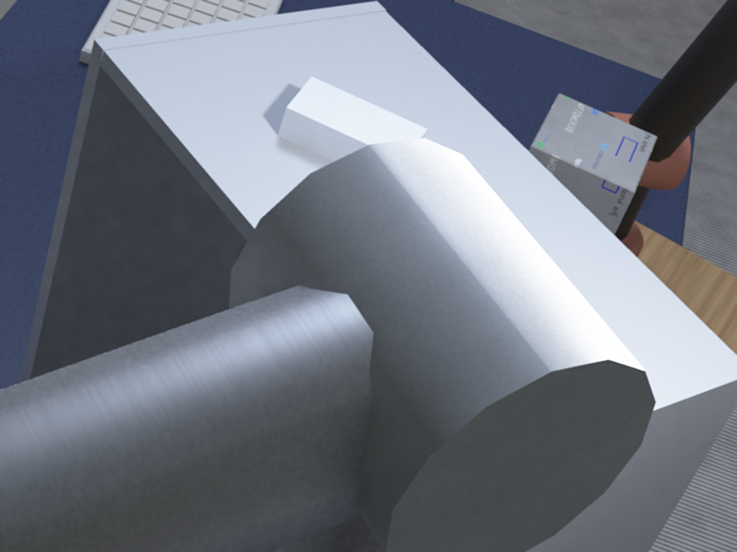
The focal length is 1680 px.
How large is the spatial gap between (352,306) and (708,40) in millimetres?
814

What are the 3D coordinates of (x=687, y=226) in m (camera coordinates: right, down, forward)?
(0.589, -0.091, 3.098)

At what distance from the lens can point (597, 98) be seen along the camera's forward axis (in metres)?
1.50

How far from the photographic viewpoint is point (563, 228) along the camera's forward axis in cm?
85.7

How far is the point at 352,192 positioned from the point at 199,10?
104.5 cm

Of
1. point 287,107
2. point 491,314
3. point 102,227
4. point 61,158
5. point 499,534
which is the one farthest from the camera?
point 61,158

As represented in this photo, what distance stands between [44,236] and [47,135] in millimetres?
116

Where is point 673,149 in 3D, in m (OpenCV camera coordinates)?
(0.220, -0.091, 1.210)

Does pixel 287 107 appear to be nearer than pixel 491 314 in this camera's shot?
No

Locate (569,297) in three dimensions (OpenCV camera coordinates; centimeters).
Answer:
(4.4, 0.5, 36.4)

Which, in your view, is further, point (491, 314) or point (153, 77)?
point (153, 77)

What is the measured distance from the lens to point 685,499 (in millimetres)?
2530

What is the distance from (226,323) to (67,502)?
5.4cm

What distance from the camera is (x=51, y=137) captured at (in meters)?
1.23

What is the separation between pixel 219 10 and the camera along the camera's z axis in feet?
4.58

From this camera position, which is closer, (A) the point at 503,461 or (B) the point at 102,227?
(A) the point at 503,461

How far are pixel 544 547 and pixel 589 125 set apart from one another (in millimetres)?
359

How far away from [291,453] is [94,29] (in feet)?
3.39

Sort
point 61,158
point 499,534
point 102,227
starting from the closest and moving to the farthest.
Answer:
point 499,534 < point 102,227 < point 61,158

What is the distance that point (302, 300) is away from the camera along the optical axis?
361mm

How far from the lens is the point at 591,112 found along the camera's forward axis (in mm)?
1086

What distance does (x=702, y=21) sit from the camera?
374.4 centimetres

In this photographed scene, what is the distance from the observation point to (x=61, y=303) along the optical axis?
0.98 meters
